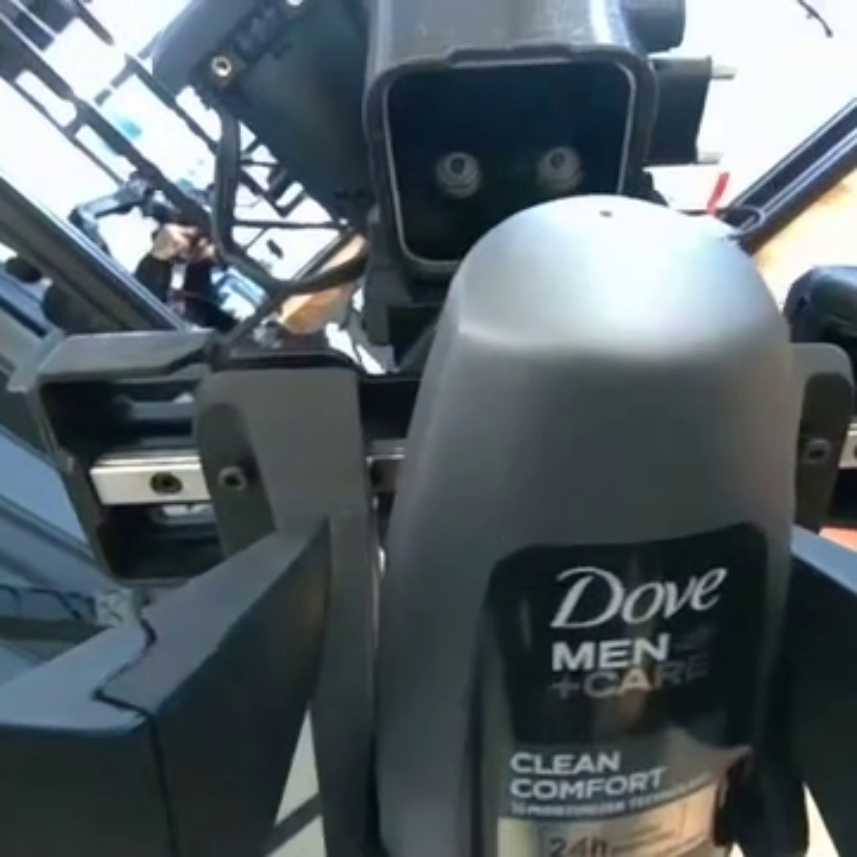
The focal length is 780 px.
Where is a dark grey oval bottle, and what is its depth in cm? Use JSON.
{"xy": [584, 586], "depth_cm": 7.3}
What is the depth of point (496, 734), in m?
0.079
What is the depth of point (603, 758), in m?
0.079
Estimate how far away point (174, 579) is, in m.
0.167
